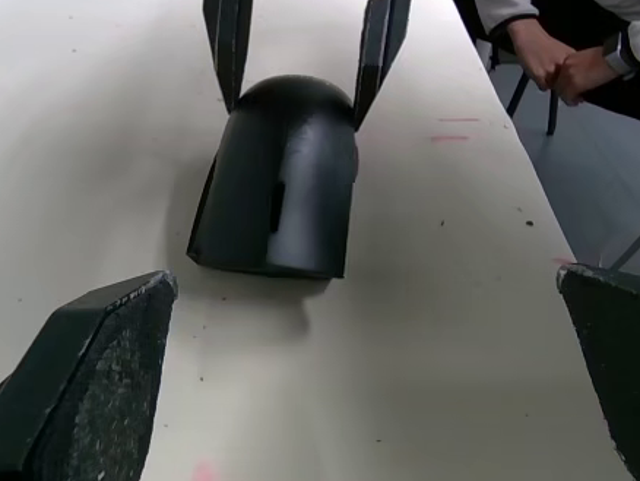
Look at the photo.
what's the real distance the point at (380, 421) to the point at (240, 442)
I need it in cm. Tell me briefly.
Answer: Best guess: 4.1 centimeters.
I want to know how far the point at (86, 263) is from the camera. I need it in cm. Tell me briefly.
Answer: Estimated at 21.9 centimeters.
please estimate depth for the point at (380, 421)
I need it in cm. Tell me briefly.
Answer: 16.8 centimeters or so.
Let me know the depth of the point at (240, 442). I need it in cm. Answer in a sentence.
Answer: I'd estimate 16.3 centimeters.
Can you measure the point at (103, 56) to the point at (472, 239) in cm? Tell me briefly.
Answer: approx 27.3 centimeters
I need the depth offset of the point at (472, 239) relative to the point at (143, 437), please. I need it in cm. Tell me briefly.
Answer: Around 14.6 centimeters deeper.
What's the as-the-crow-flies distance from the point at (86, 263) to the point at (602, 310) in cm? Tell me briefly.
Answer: ~18.6 centimeters
